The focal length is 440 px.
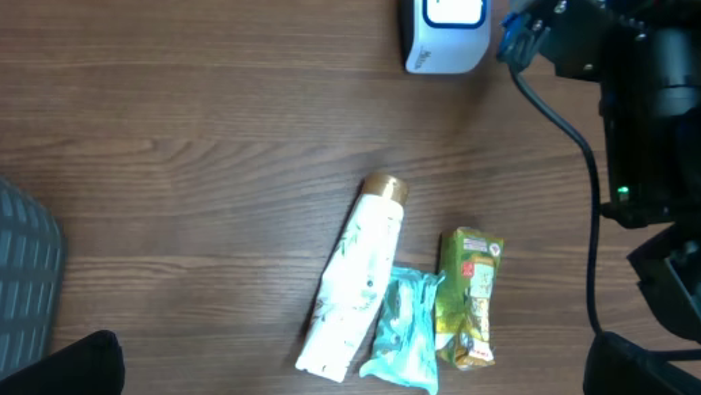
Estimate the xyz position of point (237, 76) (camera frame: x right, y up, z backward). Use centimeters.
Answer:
(-12.7, 13.6, -49.5)

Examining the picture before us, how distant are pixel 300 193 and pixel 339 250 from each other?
0.08 m

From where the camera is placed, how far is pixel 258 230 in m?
0.46

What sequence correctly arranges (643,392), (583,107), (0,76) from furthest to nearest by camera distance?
(583,107), (0,76), (643,392)

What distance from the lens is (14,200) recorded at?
0.33 meters

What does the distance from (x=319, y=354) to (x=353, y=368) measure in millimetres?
58

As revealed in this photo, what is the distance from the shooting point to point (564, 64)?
1.013ft

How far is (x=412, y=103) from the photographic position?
524mm

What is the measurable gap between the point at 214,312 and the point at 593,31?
0.40 metres

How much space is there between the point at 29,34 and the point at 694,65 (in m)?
0.59

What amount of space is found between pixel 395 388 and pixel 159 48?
448mm

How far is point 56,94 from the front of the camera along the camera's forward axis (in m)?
0.46

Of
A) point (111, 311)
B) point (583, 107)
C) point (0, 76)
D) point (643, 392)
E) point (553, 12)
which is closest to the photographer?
point (643, 392)

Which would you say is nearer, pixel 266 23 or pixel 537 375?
pixel 537 375

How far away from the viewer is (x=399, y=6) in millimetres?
549

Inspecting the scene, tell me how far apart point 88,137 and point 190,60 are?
0.14 m

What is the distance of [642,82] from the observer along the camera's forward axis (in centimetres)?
26.5

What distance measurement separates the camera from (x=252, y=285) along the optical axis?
0.45 m

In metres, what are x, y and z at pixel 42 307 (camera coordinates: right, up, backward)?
(-0.268, -0.096, -0.377)

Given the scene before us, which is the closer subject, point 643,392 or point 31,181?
point 643,392

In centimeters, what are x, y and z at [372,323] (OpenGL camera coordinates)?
(2.3, -13.2, -45.9)

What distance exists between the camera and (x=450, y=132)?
1.719 feet
